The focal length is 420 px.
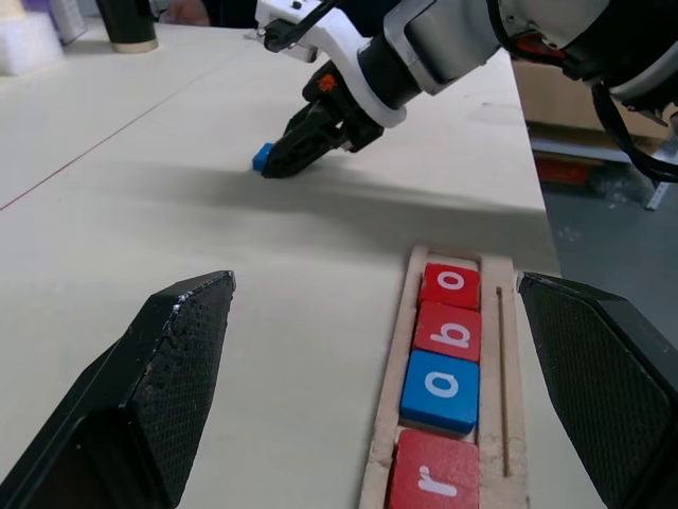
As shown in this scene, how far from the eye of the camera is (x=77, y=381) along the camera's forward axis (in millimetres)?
61

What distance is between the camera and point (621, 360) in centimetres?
6.6

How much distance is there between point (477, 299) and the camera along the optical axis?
23.3 cm

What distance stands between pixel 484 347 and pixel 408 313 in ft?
0.145

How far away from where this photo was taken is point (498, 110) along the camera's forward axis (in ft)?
1.555

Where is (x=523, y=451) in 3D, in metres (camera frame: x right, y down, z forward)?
(0.076, 0.081, 0.172)

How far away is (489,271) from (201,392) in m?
0.219

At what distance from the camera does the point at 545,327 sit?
0.092 metres

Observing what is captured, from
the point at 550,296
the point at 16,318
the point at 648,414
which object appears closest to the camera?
the point at 648,414

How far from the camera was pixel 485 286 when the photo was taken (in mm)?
250

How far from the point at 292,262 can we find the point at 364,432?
0.396ft

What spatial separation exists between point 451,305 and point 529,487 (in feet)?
0.308

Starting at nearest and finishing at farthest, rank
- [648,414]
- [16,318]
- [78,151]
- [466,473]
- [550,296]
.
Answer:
[648,414] < [550,296] < [466,473] < [16,318] < [78,151]

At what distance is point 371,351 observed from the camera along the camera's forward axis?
8.67 inches

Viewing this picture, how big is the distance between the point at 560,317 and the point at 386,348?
143mm

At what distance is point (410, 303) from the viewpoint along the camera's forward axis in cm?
24.0

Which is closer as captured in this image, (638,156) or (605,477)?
(605,477)

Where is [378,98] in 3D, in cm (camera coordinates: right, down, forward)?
(2.5, -11.1, 28.3)

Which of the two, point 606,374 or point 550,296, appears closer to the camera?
point 606,374

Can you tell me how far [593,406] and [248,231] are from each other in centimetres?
25.0

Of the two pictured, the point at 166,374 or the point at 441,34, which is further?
the point at 441,34

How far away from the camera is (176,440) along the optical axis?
0.068 m

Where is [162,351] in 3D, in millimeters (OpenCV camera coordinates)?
(-29, 15, 65)
